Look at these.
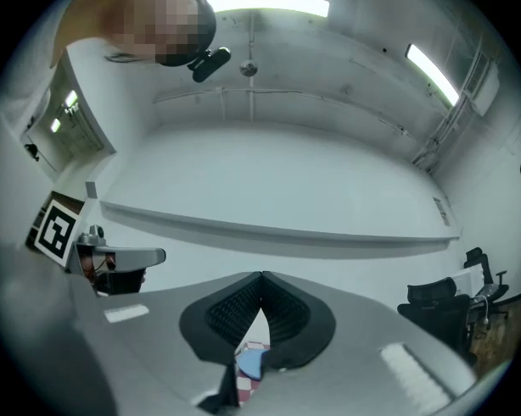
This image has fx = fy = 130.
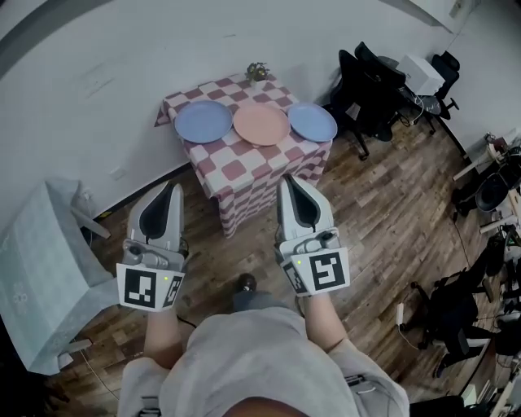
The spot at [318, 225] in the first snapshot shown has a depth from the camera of 82.5 cm.
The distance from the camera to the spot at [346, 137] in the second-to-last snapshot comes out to 157.4 cm.
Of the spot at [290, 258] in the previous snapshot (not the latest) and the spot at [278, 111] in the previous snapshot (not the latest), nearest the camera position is the spot at [290, 258] in the previous snapshot (not the latest).
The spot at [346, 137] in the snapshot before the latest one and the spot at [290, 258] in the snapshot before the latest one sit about 195.2 cm from each other.
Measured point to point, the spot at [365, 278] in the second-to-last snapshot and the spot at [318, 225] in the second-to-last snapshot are 61.9 cm apart.
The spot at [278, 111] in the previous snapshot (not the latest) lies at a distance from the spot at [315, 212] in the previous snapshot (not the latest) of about 152.1 cm.
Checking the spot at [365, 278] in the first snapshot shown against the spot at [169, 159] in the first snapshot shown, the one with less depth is the spot at [365, 278] in the first snapshot shown.
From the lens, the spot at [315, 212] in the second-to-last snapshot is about 87.9 cm away.
